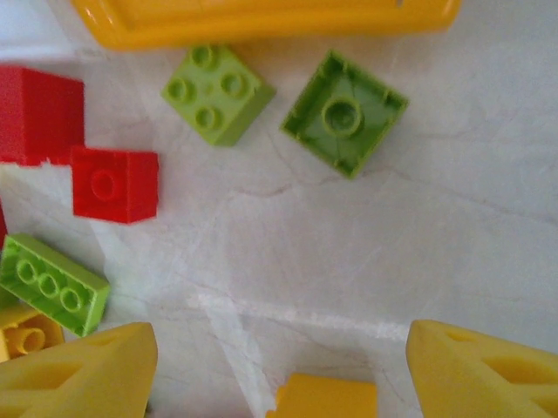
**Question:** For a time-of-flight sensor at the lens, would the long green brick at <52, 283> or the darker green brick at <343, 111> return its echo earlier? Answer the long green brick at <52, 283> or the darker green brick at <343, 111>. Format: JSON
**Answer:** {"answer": "the darker green brick"}

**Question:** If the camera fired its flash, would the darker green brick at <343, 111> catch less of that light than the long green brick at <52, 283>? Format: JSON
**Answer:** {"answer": "no"}

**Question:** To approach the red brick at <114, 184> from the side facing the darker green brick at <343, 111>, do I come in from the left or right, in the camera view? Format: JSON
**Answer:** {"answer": "right"}

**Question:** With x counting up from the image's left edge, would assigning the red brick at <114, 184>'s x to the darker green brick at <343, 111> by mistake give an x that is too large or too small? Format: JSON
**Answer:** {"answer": "too small"}

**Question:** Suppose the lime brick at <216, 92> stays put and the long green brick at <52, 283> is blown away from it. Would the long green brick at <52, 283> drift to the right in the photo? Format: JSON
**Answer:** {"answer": "no"}

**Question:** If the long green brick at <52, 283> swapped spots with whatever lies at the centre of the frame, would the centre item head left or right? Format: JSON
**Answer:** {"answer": "left"}

